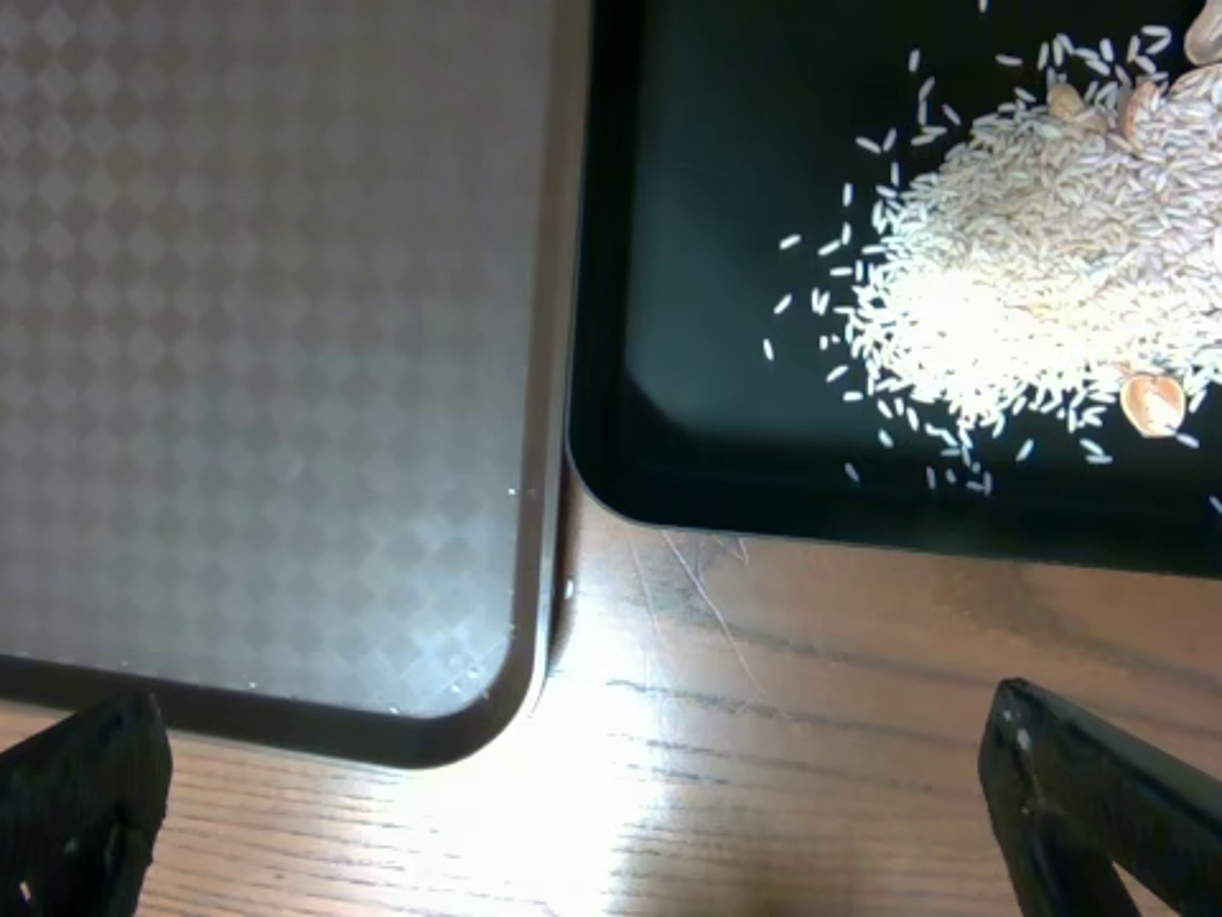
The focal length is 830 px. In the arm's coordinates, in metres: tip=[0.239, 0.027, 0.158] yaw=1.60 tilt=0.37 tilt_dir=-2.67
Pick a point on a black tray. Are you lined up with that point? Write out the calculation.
Black tray: at (744, 87)
Going straight down, the gripper lands at: (640, 539)
Offset right in the image ≈ 0.027 m
Offset up in the image ≈ 0.127 m
Image right, in the arm's axes = (cos(yaw), sin(yaw)) = (cos(1.60), sin(1.60)) = (-0.029, 1.000)
Image up, in the arm's axes = (-sin(yaw), cos(yaw)) = (-1.000, -0.029)
Move = offset right · image right + offset up · image up = 0.027 · (-0.029, 1.000) + 0.127 · (-1.000, -0.029) = (-0.128, 0.023) m
New position = tip + move = (0.239, 0.027) + (-0.128, 0.023) = (0.111, 0.050) m
Distance to move = √((-0.128)² + 0.023²) = 0.130 m
Lined up (within 0.02 m)? 0.130 ≥ 0.02, so no
